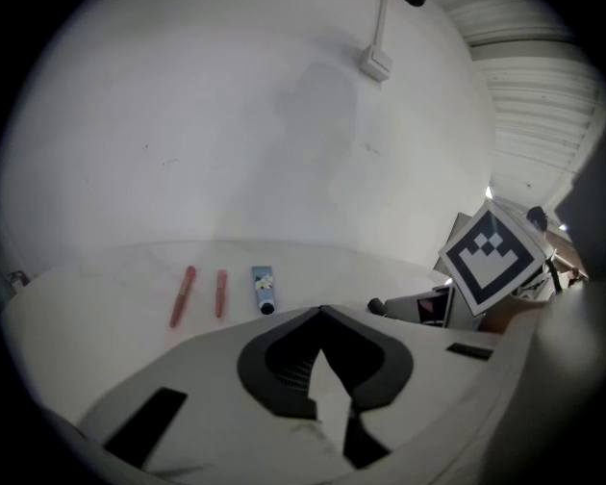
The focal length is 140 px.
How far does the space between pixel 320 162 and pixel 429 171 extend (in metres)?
0.460

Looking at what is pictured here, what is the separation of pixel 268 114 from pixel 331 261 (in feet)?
1.252

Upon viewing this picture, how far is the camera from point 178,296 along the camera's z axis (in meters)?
0.169

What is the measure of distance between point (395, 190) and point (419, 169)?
144 millimetres

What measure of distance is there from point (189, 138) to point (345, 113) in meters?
0.363

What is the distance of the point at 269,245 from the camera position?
371 millimetres

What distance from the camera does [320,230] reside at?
1.401 feet

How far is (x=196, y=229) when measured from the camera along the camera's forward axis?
304mm

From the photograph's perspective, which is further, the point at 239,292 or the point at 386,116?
the point at 386,116

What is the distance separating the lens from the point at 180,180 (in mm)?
252

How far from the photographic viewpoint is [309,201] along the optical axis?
0.381m

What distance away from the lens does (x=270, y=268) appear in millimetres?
290

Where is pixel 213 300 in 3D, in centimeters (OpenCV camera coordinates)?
(-13.1, 8.5, 18.6)

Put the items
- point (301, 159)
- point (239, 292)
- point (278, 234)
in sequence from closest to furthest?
1. point (239, 292)
2. point (301, 159)
3. point (278, 234)

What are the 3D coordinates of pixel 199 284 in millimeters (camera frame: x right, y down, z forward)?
(-167, 68, 203)

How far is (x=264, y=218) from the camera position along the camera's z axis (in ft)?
1.182

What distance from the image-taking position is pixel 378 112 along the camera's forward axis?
0.919 feet

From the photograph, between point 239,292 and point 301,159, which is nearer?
point 239,292

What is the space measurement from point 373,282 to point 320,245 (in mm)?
189

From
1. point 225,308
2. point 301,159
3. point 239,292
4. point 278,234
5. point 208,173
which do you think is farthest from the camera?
point 278,234

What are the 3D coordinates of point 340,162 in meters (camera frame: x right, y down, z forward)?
(0.099, -0.212, 0.343)

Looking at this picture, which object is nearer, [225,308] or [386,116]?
[225,308]

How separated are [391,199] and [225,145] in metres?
0.500
